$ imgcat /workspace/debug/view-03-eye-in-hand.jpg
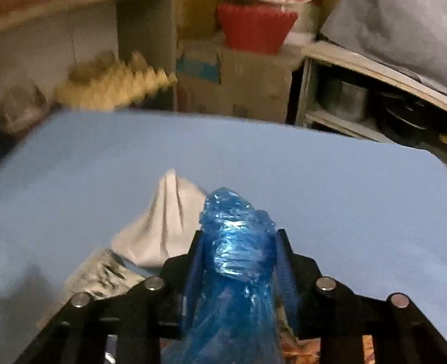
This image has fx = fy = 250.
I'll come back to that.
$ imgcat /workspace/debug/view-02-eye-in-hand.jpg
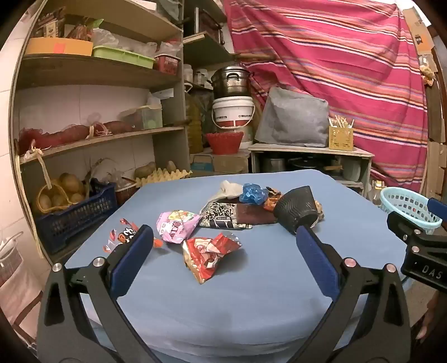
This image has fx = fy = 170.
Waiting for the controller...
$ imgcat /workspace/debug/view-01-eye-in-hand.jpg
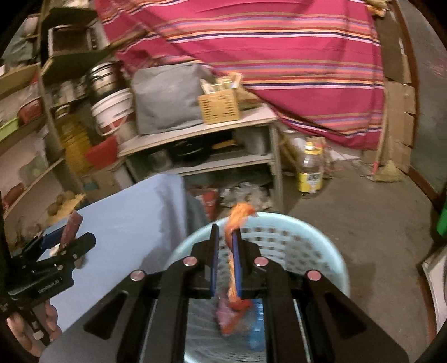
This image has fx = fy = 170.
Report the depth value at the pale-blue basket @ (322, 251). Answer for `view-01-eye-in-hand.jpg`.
20.0 cm
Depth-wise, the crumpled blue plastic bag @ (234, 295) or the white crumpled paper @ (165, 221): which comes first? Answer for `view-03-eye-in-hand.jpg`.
The crumpled blue plastic bag
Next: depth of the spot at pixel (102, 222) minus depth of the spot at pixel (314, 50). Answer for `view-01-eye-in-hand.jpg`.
-27.1 cm
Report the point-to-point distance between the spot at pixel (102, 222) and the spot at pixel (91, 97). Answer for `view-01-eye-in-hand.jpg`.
89.2 cm
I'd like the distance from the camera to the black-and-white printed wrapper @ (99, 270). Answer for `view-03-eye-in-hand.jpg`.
17.1 cm
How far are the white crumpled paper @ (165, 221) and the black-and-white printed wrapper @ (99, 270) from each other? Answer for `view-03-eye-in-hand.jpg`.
6.7 cm
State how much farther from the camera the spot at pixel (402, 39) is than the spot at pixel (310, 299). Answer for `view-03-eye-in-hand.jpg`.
39.9 cm
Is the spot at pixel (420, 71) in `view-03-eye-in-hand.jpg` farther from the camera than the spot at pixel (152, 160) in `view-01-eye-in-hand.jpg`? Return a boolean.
False
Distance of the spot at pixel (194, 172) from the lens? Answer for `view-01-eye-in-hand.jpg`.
84.5 cm
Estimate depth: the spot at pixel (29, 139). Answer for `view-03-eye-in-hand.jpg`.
33.9 cm
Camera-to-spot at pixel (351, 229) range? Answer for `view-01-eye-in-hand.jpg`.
68.6 cm
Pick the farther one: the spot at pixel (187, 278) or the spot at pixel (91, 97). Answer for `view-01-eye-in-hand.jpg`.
The spot at pixel (91, 97)
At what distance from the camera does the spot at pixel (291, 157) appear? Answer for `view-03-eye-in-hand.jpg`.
30.6 cm
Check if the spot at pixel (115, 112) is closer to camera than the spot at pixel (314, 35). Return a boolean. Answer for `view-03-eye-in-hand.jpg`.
True
